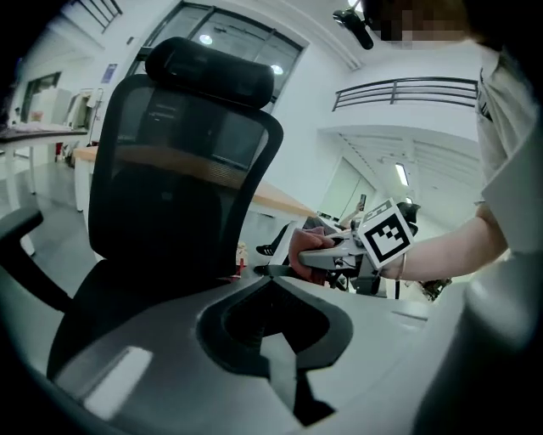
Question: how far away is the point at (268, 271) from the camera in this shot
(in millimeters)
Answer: Close to 250 millimeters.

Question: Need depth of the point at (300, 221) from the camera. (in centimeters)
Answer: Looks like 59.8 centimeters.

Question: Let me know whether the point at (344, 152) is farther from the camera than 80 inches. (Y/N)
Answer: Y

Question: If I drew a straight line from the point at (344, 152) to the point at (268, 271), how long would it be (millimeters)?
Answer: Roughly 4191 millimeters in a straight line.

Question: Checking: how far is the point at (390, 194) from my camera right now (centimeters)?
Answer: The depth is 441.5 centimeters.

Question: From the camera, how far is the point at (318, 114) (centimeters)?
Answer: Looks like 251.5 centimeters.

